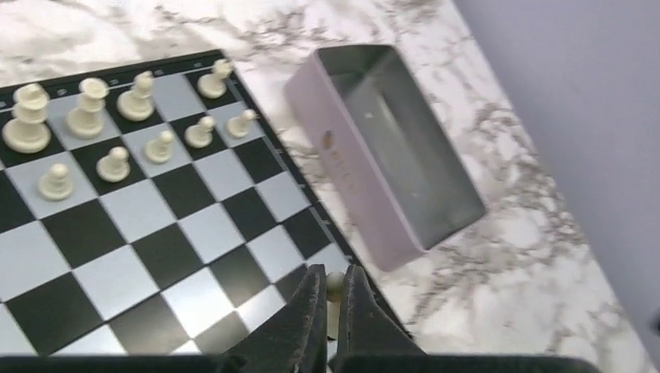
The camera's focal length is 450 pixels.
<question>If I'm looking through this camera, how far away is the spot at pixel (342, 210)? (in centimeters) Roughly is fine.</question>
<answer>roughly 39 cm</answer>
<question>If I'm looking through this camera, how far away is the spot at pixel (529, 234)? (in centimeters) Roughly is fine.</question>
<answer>roughly 53 cm</answer>
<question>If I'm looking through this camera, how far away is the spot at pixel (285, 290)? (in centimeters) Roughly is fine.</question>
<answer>roughly 30 cm</answer>
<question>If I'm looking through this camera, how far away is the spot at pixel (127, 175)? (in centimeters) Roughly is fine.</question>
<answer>roughly 28 cm</answer>
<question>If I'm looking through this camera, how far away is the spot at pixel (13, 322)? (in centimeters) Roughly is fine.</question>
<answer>roughly 22 cm</answer>
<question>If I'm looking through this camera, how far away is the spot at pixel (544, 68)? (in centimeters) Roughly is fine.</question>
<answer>roughly 63 cm</answer>
